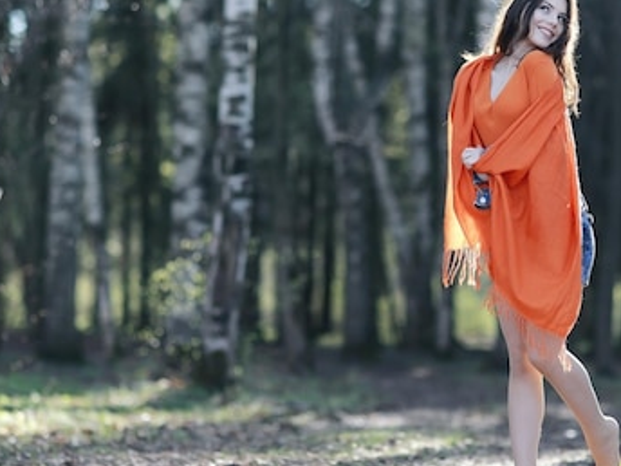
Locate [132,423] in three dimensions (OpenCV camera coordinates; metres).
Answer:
(-1.39, 1.50, 11.86)

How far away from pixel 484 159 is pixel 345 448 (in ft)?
14.3

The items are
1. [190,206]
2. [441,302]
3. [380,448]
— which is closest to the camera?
[380,448]

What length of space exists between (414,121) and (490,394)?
716 cm

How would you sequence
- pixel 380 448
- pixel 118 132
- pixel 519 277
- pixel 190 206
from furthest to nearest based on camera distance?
pixel 118 132 > pixel 190 206 > pixel 380 448 > pixel 519 277

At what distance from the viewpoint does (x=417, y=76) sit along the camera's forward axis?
78.8 ft

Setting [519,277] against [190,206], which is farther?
[190,206]

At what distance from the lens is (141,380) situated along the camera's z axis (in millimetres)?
17427

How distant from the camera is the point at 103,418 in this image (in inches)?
484

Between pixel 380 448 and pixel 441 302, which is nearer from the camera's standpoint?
pixel 380 448

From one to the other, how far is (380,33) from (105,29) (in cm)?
550

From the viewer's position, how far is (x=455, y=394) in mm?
18597

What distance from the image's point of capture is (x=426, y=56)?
2649 centimetres

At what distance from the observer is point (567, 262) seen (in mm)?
6521

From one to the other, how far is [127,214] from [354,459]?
22.2 meters

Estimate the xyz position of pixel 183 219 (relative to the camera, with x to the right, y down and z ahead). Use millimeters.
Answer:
(-1475, -157, 17510)

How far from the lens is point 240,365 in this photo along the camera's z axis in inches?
673

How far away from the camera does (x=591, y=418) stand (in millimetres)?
6785

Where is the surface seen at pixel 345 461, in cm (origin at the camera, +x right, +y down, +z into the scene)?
(23, 146, 958)

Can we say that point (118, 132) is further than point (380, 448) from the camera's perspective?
Yes

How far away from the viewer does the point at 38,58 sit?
68.5ft

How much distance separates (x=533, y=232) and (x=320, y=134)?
21390mm

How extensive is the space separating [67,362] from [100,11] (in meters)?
6.25
